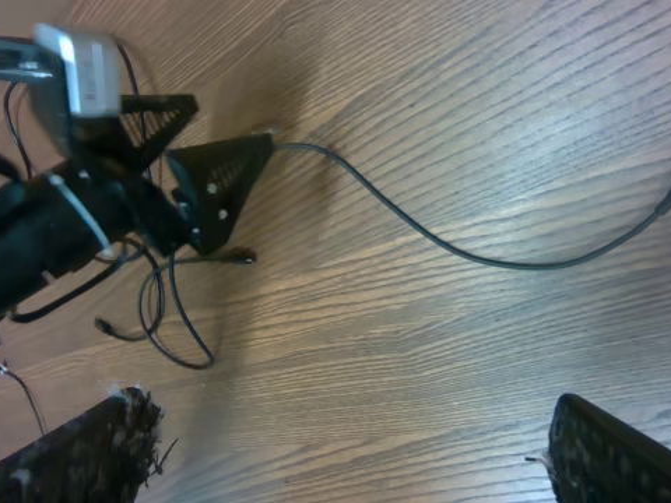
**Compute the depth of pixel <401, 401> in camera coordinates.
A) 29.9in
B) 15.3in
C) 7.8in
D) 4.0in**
B

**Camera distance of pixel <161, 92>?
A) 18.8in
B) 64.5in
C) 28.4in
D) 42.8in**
A

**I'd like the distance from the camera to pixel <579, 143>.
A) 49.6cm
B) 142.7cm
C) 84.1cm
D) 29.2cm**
D

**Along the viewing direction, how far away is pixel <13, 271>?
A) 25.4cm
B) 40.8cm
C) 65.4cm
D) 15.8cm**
A

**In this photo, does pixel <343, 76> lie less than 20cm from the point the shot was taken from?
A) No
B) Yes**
A

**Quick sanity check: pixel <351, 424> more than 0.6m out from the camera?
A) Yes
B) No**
B

